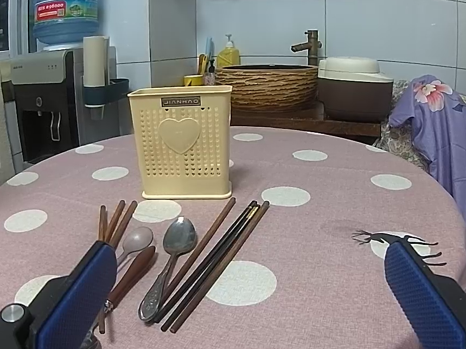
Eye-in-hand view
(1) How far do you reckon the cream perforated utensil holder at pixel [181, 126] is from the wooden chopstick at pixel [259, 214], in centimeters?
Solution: About 15.5 centimeters apart.
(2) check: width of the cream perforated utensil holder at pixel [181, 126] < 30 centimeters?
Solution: Yes
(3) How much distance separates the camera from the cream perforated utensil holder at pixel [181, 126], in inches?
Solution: About 17.4 inches from the camera.
